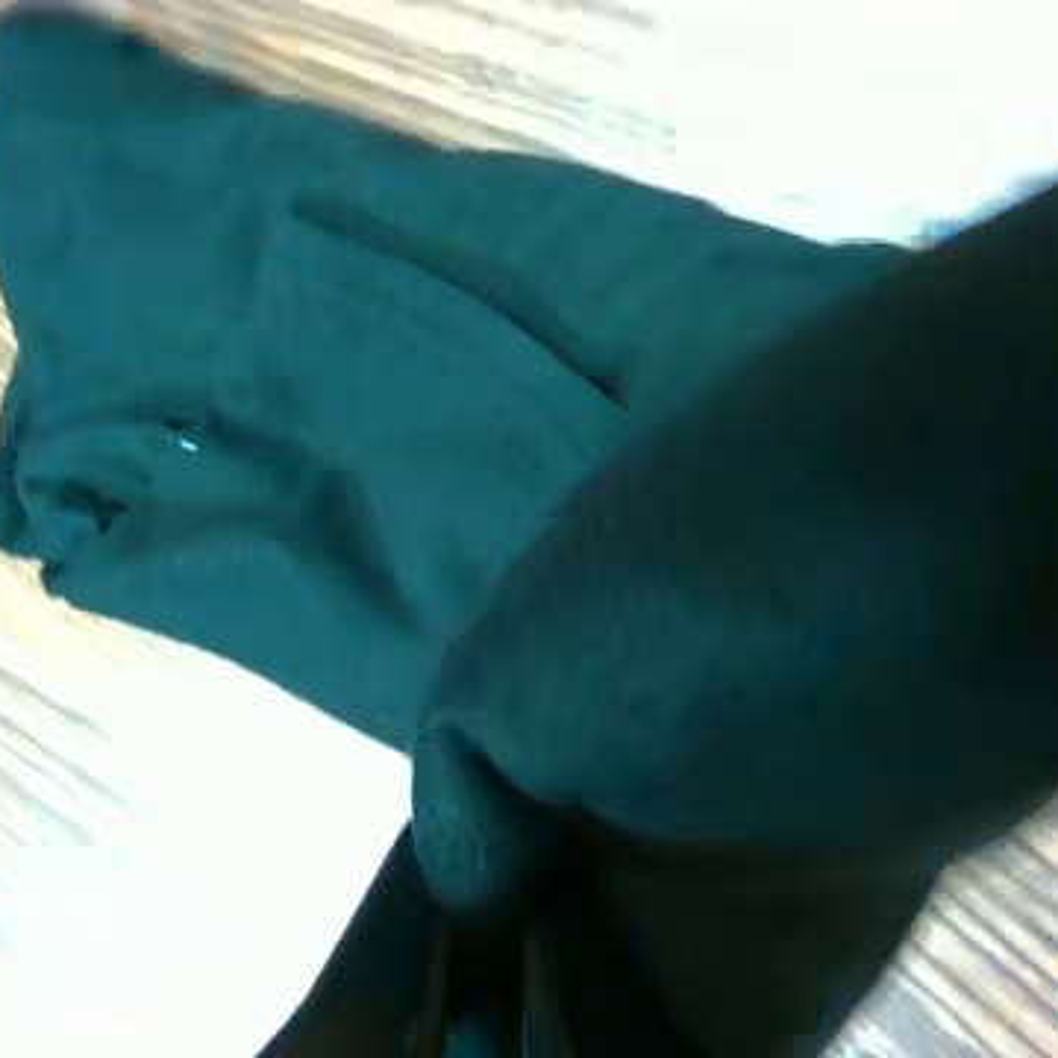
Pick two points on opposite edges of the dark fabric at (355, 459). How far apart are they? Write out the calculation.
True size: about 15.3 cm
Endpoints: (290, 689), (444, 149)
Size in pixels = sqrt((444 - 290)^2 + (689 - 149)^2) = 562 px
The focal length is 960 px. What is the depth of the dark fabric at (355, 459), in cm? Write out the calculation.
Distance from the camera = focal length * true size / size in pixels = 960 * 15.3 / 562 = 26.1 cm
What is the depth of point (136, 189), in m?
0.28
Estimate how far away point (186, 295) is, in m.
0.28
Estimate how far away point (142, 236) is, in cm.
28.2
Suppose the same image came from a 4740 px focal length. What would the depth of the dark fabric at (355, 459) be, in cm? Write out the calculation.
Distance from the camera = focal length * true size / size in pixels = 4740 * 15.3 / 562 = 129.0 cm
